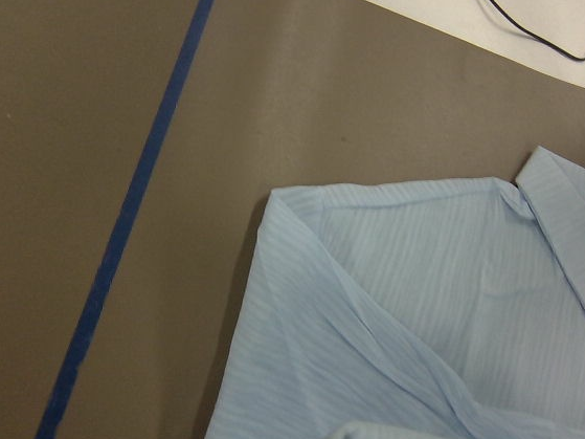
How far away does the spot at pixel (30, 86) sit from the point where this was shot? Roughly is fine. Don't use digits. thirty centimetres
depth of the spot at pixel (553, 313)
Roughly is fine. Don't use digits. thirty-five centimetres
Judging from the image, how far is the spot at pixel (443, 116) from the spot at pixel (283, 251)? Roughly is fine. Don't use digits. sixteen centimetres
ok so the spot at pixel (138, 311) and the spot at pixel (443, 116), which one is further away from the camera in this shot the spot at pixel (443, 116)
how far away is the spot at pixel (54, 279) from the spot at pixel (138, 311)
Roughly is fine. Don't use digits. five centimetres
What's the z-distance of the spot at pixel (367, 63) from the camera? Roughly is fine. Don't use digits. thirty-six centimetres
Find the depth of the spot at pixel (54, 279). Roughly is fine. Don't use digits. twenty-eight centimetres
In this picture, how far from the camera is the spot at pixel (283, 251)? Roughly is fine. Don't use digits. thirty-one centimetres
